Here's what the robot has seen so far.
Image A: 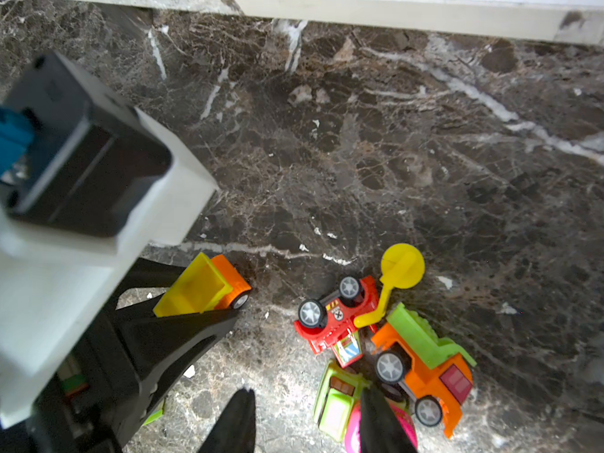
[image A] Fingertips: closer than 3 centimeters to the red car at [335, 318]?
No.
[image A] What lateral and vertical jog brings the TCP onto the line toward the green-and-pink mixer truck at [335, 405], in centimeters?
Right: 1.5 centimeters, down: 4.5 centimeters.
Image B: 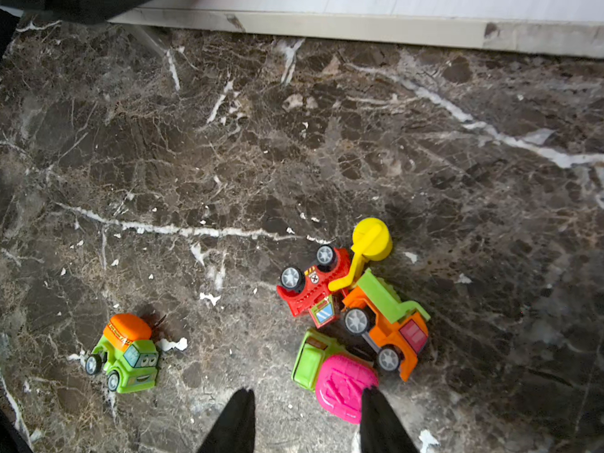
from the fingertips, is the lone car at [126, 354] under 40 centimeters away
Yes.
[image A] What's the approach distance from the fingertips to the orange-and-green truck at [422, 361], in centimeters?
3.4 centimeters.
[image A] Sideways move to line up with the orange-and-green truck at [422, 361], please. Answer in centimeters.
Right: 5.3 centimeters.
